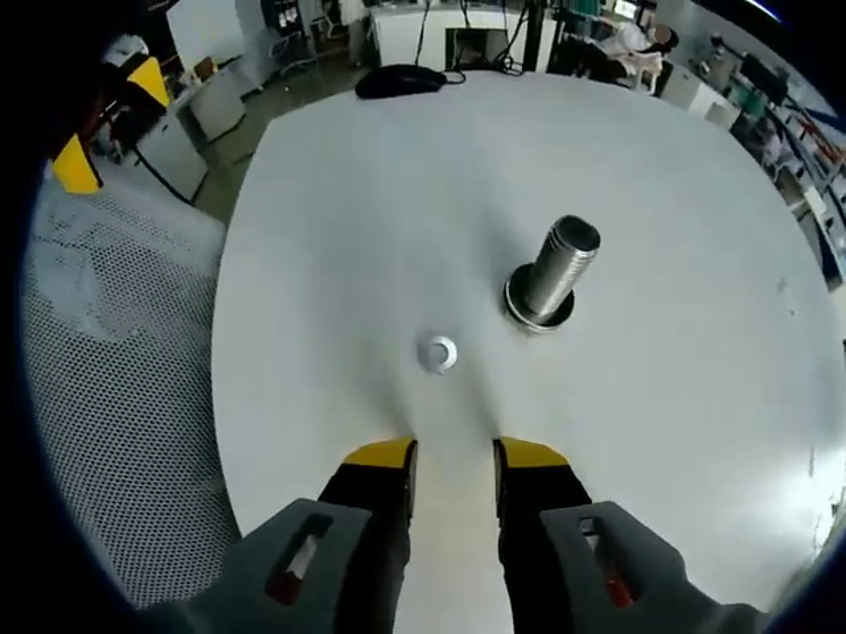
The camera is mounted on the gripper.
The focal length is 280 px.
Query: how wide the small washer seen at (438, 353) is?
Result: 0.018 m.
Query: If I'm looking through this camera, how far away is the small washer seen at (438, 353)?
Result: 0.141 m.
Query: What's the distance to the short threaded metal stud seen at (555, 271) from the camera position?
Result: 0.099 m.
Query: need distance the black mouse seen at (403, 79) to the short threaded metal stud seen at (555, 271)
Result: 0.311 m.
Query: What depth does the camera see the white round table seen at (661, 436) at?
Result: 0.116 m.
